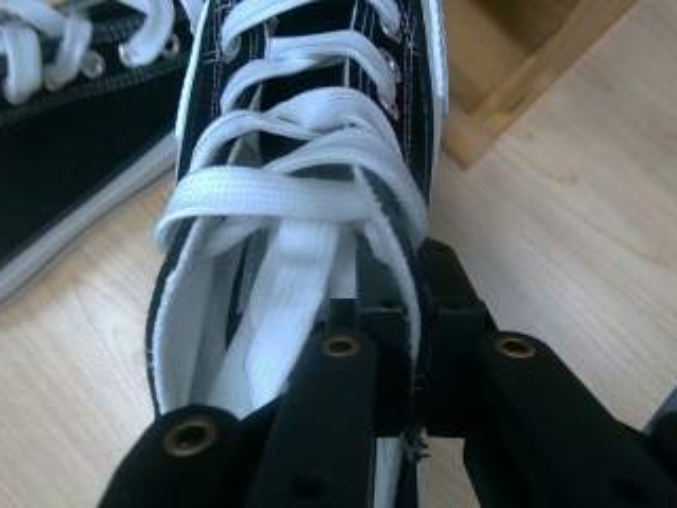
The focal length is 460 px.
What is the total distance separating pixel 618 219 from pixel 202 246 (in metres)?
0.23

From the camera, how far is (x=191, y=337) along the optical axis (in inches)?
4.46

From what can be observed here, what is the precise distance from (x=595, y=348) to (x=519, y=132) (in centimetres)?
12.2

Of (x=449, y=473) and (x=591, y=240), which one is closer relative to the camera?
(x=449, y=473)

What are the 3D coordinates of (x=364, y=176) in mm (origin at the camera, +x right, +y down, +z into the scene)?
(6, -16, 94)

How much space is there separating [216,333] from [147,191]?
13.4 centimetres

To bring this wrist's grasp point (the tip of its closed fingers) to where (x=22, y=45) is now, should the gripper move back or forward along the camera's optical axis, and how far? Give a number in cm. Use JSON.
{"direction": "forward", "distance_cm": 4.5}

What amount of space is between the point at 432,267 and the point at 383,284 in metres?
0.01

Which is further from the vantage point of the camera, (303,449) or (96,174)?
(96,174)

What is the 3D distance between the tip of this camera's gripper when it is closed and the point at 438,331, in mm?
34

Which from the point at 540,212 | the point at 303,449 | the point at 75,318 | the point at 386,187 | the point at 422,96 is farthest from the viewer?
the point at 540,212

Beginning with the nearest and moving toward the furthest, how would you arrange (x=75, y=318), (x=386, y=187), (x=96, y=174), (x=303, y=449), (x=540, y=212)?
(x=303, y=449) < (x=386, y=187) < (x=96, y=174) < (x=75, y=318) < (x=540, y=212)

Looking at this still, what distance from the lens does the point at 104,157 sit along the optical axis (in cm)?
20.0

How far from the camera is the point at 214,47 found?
0.14 metres

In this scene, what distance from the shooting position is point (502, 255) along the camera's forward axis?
9.32 inches

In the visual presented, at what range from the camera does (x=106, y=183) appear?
20.6cm

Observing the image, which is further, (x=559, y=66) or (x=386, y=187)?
(x=559, y=66)

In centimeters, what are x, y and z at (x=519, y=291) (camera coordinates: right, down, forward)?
(9.3, 1.9, 23.3)

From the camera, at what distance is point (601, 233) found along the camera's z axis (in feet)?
0.79

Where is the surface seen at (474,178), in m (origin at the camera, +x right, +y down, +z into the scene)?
(0.074, -0.040, 0.245)

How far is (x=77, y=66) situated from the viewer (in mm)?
177

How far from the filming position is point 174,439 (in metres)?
0.06

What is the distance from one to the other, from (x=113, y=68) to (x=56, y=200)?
0.195 feet

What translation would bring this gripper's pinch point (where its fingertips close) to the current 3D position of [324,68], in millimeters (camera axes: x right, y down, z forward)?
(-17, -59, 19)

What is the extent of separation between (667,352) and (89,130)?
0.960ft

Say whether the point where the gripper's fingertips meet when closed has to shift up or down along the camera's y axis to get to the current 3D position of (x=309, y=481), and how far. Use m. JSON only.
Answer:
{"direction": "down", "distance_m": 0.018}

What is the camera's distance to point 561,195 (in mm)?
245
